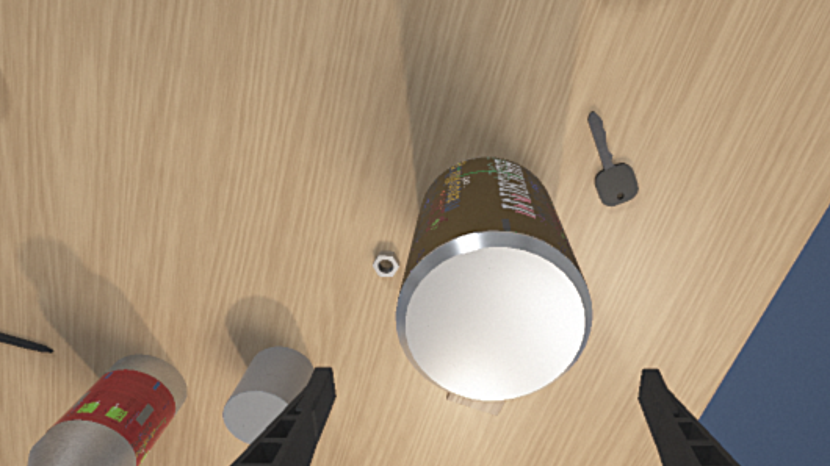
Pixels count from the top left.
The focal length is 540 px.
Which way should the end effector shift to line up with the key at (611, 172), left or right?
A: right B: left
A

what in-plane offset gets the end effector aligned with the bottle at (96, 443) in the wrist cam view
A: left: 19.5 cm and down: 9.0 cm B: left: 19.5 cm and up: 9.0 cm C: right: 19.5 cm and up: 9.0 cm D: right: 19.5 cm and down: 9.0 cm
A

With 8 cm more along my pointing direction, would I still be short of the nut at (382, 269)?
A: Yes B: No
A

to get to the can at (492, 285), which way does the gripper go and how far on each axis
right: 0.2 cm, up: 1.8 cm and forward: 3.1 cm

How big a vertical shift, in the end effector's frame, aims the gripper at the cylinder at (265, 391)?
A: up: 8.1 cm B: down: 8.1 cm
B

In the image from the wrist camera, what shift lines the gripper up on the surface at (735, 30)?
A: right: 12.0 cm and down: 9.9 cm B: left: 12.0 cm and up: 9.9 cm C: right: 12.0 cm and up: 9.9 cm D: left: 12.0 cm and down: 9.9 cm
C

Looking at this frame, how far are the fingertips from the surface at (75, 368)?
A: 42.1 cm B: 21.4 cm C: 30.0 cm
C

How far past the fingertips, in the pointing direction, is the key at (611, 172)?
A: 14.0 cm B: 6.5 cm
A

